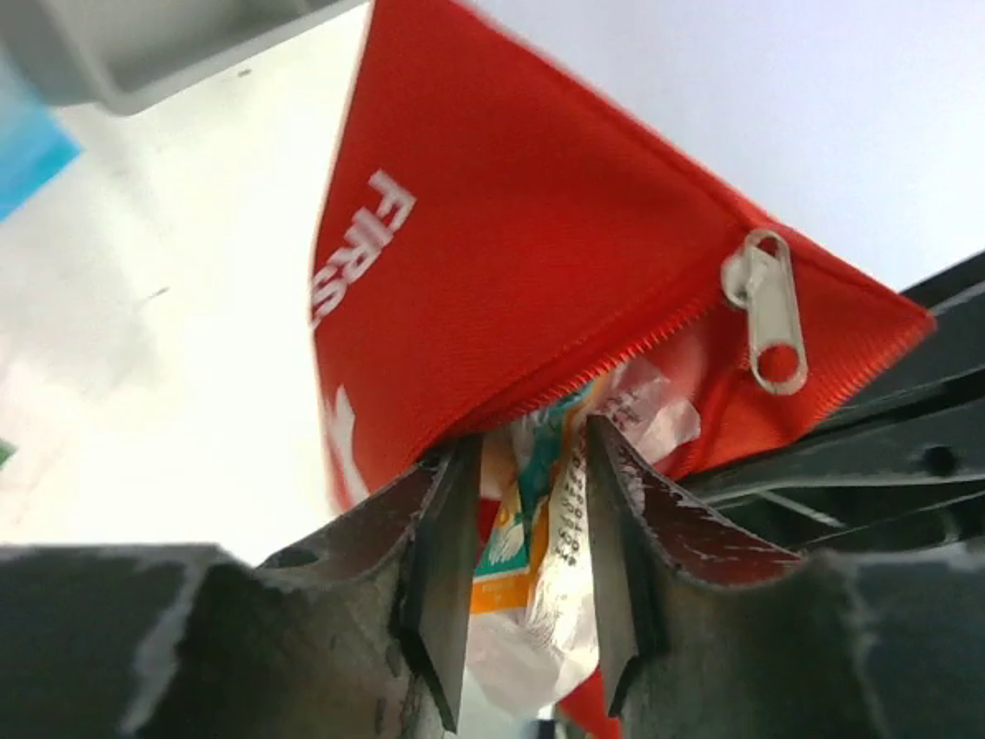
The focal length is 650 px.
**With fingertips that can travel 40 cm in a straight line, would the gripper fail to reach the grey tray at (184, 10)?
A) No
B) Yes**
A)

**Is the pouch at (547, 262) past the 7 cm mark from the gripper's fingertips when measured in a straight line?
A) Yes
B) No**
B)

